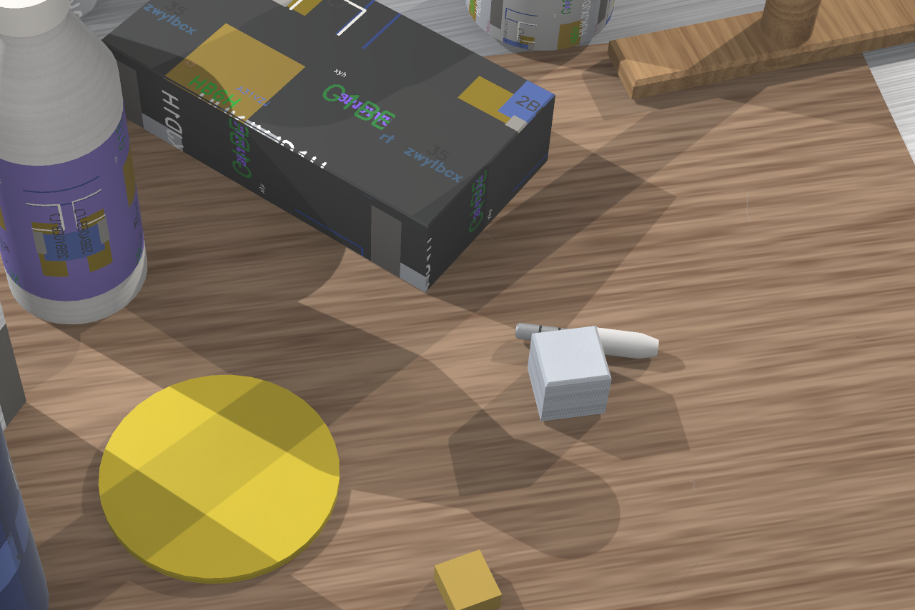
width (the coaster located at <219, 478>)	9 centimetres.
